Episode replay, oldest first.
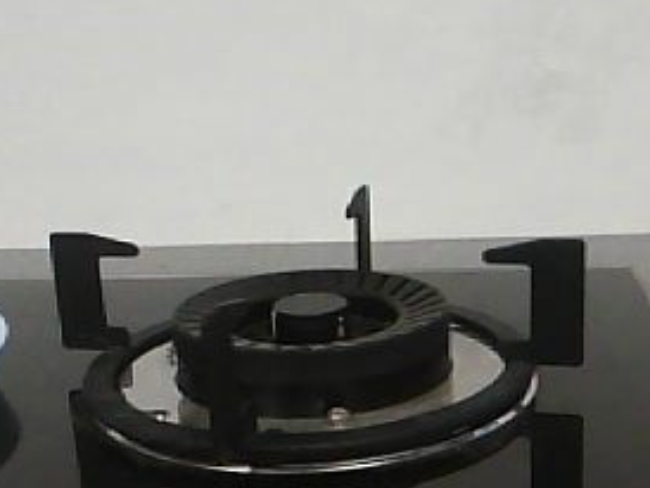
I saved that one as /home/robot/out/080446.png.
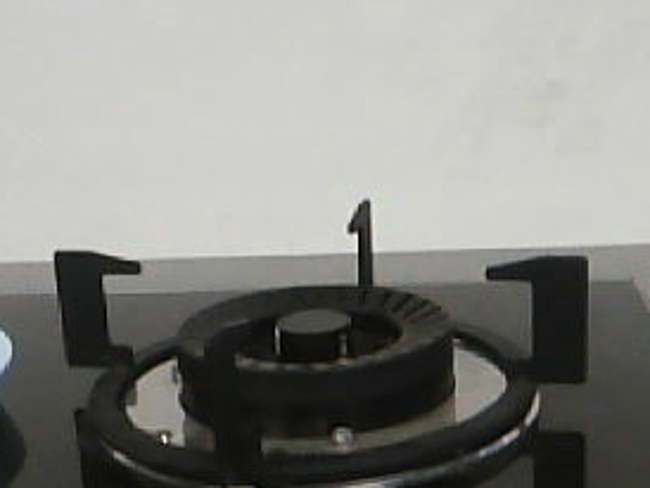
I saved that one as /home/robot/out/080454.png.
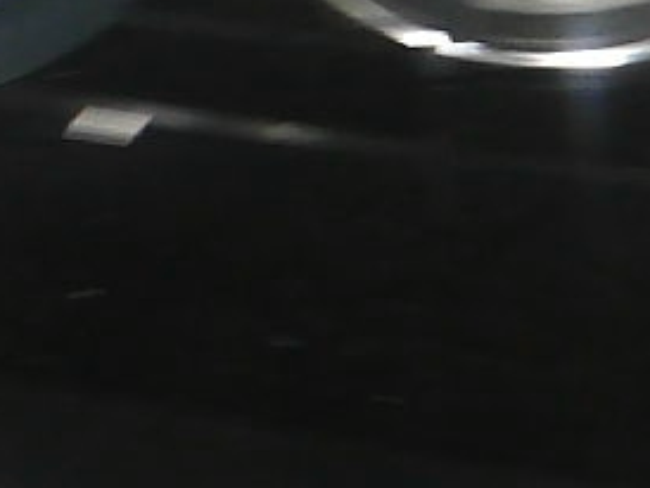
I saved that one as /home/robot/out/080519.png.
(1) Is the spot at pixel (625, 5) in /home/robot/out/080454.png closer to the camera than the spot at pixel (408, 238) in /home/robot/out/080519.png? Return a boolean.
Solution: False
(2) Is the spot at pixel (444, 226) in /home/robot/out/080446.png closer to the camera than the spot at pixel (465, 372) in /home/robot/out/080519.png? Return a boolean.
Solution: False
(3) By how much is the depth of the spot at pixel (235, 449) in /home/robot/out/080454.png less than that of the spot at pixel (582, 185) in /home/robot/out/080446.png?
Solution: 32.2 cm.
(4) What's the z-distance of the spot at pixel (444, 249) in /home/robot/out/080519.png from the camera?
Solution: 30.1 cm.
